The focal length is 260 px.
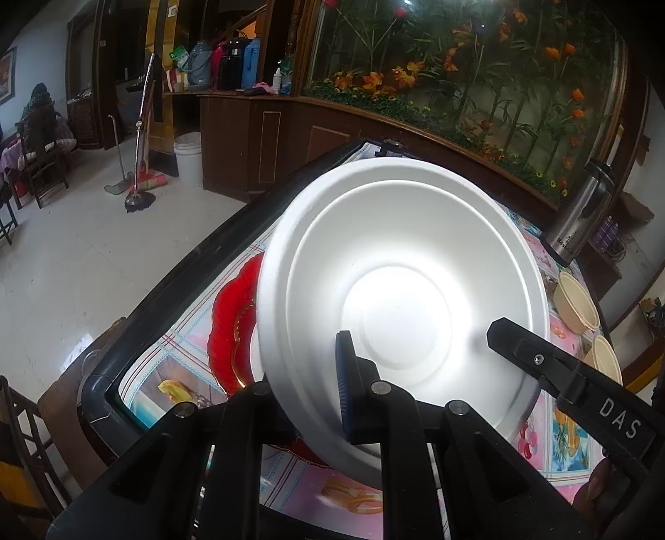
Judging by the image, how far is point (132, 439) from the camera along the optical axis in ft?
0.416

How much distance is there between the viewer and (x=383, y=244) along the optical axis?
14.1 centimetres

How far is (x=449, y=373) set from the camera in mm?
133

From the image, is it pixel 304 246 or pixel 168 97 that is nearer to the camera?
pixel 304 246

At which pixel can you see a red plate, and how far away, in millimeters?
[232, 328], 183 millimeters

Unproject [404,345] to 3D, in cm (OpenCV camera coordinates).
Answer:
(4.8, 4.2, 13.7)

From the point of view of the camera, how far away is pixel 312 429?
71 millimetres

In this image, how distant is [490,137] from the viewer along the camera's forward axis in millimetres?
1010

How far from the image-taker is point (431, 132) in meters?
1.119

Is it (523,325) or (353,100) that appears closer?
(523,325)

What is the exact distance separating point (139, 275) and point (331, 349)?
4.509 ft

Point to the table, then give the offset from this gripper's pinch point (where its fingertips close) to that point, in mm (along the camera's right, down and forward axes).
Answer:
(178, 283), offset (-150, -23, 114)

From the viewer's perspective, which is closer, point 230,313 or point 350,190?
point 350,190

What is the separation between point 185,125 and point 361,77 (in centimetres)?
139.7

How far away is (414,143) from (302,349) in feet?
4.474

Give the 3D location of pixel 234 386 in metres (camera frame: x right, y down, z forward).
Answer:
(-0.055, 0.074, 0.148)

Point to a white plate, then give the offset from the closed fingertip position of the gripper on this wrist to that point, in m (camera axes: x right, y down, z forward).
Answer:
(386, 291), offset (0.039, -0.024, 0.014)

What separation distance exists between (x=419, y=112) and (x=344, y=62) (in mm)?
500

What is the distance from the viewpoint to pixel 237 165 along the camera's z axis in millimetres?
1475

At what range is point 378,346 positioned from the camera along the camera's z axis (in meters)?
0.134
